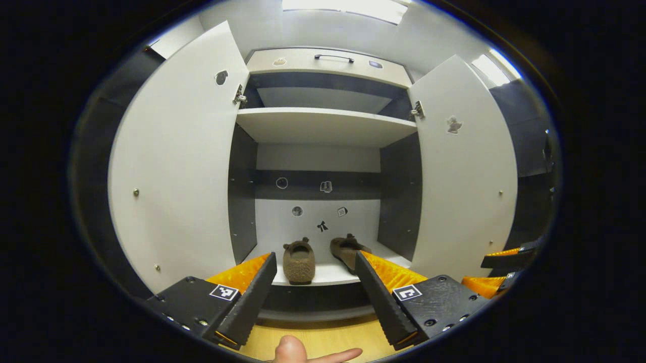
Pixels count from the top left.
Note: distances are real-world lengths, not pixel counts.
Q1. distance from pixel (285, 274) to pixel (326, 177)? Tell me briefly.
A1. Roughly 404 millimetres in a straight line.

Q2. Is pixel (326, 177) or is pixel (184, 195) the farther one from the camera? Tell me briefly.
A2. Pixel (326, 177) is the more distant one.

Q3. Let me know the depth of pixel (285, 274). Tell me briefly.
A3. Approximately 308 millimetres.

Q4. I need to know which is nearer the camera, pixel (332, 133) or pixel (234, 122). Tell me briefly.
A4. Should be pixel (234, 122).

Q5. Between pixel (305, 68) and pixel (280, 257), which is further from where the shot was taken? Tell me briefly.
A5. Pixel (280, 257).

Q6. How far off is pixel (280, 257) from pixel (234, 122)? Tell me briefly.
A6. Close to 451 millimetres.

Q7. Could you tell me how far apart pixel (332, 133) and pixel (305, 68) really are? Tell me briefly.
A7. Estimated: 239 millimetres.

